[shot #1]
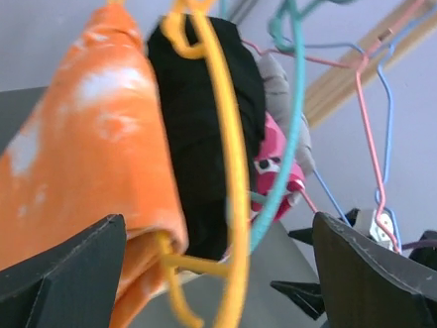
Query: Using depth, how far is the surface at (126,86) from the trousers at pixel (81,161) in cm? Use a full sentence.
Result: The direct distance between the surface at (126,86) and the trousers at pixel (81,161) works out to 6.2 cm.
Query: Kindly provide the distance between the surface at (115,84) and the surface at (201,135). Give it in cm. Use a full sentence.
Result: Between the surface at (115,84) and the surface at (201,135), the distance is 8.2 cm.
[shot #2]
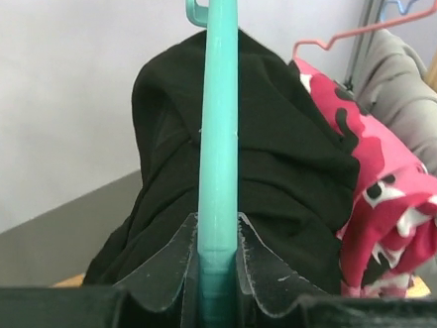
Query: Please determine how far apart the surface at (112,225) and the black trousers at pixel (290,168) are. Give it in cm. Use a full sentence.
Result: The distance from the surface at (112,225) to the black trousers at pixel (290,168) is 57.0 cm.
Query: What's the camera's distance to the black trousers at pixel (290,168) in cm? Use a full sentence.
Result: Looking through the camera, the black trousers at pixel (290,168) are about 19.7 cm away.
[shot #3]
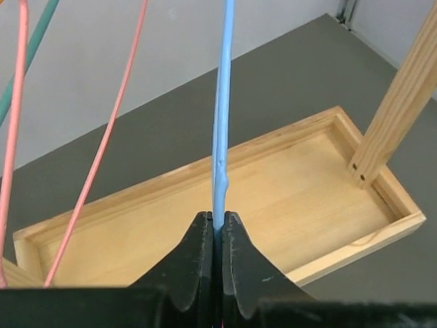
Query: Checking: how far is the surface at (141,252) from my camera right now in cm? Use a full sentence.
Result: The distance between the lens and the surface at (141,252) is 60.1 cm.
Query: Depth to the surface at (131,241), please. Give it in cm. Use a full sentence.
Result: The camera is separated from the surface at (131,241) by 61.0 cm.
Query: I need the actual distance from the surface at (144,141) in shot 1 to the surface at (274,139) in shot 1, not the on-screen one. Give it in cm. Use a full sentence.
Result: The real-world distance between the surface at (144,141) in shot 1 and the surface at (274,139) in shot 1 is approximately 22.4 cm.
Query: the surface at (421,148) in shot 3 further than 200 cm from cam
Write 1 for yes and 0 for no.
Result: 0
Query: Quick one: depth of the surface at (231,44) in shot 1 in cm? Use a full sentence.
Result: The depth of the surface at (231,44) in shot 1 is 37.6 cm.
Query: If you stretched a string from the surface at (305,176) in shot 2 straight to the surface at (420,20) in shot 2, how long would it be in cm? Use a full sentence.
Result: In the real scene, the surface at (305,176) in shot 2 and the surface at (420,20) in shot 2 are separated by 66.7 cm, point to point.
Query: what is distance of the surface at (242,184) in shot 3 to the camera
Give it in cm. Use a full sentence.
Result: The depth of the surface at (242,184) in shot 3 is 65.7 cm.
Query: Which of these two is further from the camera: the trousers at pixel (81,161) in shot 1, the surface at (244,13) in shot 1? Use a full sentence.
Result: Measured from the camera, the farther of the trousers at pixel (81,161) in shot 1 and the surface at (244,13) in shot 1 is the surface at (244,13) in shot 1.
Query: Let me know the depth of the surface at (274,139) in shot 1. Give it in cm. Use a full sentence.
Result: The image puts the surface at (274,139) in shot 1 at a depth of 45.1 cm.
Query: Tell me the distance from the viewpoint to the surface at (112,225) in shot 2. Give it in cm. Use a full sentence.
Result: The distance from the camera to the surface at (112,225) in shot 2 is 70.6 cm.
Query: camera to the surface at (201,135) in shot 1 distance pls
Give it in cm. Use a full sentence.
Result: The camera is separated from the surface at (201,135) in shot 1 by 32.5 cm.
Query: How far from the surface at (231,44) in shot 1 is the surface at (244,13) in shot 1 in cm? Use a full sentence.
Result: The surface at (244,13) in shot 1 and the surface at (231,44) in shot 1 sit about 58.4 cm from each other.
